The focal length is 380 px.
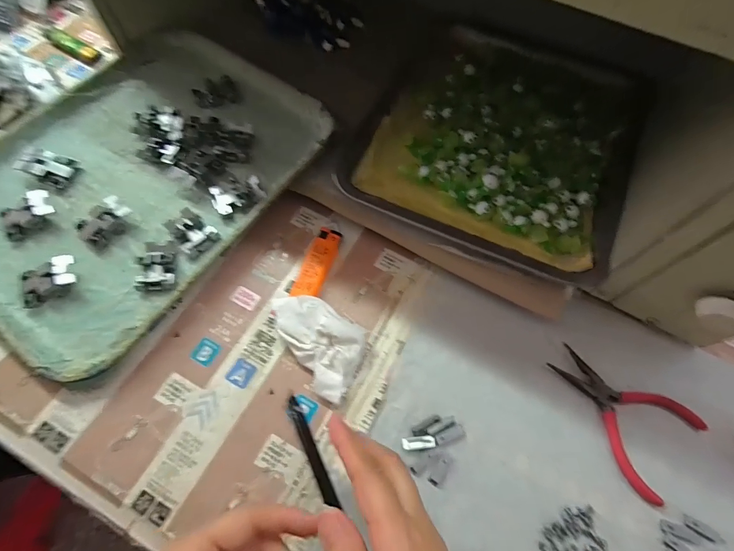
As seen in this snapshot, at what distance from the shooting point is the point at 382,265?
1.197ft

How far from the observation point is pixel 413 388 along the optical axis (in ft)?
1.040

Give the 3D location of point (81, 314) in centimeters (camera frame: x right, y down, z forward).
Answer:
(-24.1, 3.3, 32.2)

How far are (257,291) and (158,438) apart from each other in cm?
13.6

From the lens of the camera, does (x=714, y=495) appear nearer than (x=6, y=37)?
Yes

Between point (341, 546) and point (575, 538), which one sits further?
point (575, 538)

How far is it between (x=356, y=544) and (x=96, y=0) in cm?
51.8

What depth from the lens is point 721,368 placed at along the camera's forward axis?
1.090ft

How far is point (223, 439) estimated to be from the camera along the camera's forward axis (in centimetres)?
29.6

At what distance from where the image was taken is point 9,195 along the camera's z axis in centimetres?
36.3

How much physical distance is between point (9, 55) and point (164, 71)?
0.190 m

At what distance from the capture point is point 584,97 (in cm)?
41.9

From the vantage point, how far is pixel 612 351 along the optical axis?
33.2cm

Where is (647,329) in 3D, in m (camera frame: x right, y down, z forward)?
(0.256, 0.049, 0.343)

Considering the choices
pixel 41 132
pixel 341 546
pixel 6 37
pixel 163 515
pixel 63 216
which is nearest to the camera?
pixel 341 546

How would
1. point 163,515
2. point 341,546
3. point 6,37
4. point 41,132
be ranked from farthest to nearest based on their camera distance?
point 6,37
point 41,132
point 163,515
point 341,546

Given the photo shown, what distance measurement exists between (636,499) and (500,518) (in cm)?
10.5

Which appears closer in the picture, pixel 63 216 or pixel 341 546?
pixel 341 546

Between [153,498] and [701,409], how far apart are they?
0.444m

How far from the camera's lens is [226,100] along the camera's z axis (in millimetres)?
409

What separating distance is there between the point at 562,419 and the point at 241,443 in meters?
0.258

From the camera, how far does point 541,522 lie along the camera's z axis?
0.281 meters

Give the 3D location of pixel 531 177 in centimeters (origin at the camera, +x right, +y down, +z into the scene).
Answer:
(16.1, -9.6, 36.7)
